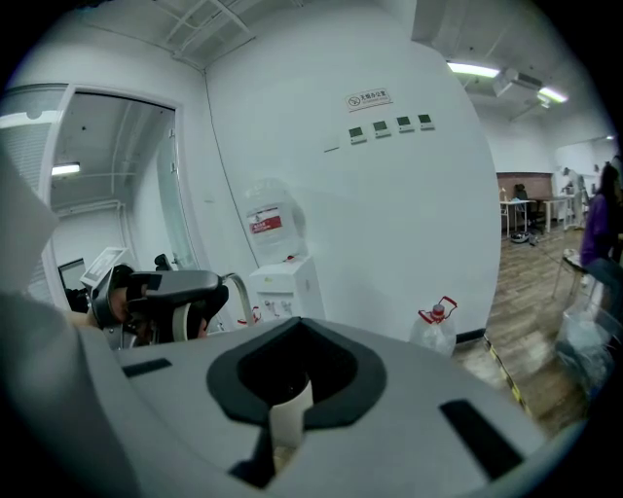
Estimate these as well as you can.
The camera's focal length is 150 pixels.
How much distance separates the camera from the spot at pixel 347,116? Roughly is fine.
Around 62 cm
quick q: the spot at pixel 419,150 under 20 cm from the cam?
No
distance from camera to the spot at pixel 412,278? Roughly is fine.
Around 72 cm
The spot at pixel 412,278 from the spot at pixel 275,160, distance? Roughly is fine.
Around 107 cm
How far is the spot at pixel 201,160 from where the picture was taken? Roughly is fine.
Around 92 cm
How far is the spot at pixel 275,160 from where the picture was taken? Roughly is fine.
Around 82 cm
